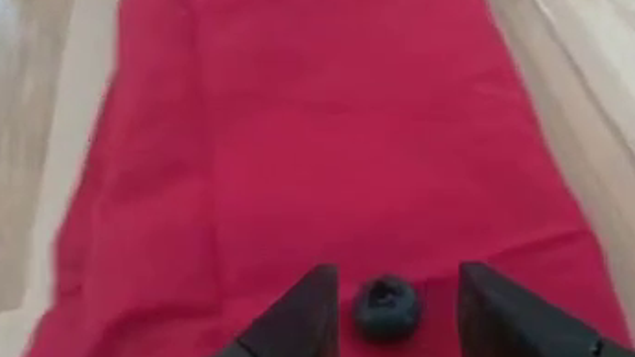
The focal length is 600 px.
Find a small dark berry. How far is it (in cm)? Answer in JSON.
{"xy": [387, 304], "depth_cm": 12.9}
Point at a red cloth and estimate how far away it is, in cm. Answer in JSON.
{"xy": [306, 124], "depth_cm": 16.8}
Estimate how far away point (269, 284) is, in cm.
13.8
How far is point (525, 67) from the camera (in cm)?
18.4
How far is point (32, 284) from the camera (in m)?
0.152
